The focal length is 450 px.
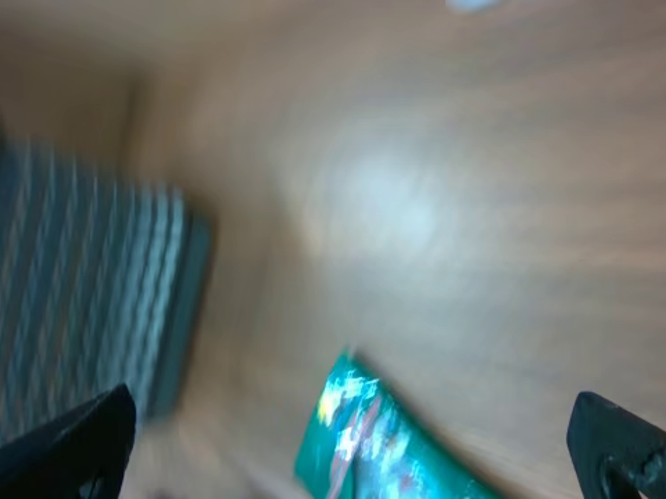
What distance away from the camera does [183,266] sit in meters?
0.622

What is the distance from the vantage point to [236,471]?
525 millimetres

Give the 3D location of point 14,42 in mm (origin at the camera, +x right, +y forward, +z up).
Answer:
(-587, 848, 384)

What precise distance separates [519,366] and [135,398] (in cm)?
49.8

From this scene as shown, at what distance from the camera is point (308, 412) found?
0.457 metres

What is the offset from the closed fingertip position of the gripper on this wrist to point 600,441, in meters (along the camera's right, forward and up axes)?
(0.046, -0.014, -0.001)

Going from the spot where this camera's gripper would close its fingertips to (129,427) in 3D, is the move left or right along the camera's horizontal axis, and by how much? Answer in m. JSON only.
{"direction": "left", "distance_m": 0.047}

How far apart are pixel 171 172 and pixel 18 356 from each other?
0.380 m

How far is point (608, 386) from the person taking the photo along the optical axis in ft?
0.895

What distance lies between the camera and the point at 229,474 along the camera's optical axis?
20.97 inches

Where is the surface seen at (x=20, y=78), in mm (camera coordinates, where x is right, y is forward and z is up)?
(-585, 859, 321)

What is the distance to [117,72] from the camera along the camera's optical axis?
0.964 meters

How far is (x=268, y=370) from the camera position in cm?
51.1

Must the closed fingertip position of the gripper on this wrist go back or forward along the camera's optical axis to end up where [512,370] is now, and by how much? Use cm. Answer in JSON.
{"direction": "forward", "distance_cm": 22.3}

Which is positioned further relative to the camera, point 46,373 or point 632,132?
point 46,373

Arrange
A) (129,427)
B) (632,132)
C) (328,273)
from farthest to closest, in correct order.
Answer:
(328,273) > (632,132) > (129,427)

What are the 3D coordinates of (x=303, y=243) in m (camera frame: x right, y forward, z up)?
(-0.032, 0.502, 0.007)

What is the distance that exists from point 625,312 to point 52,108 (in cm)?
101.3

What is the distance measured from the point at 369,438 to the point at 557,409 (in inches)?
6.01

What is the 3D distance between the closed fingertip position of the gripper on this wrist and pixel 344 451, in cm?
32.6

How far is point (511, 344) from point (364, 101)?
28.4cm

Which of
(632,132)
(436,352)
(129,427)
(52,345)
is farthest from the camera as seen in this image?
(52,345)

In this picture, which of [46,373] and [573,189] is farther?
[46,373]

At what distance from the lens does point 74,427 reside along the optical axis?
0.077m

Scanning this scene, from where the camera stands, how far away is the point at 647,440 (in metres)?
0.069

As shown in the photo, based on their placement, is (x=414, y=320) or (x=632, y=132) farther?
(x=414, y=320)

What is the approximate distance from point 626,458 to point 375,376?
33.9 centimetres
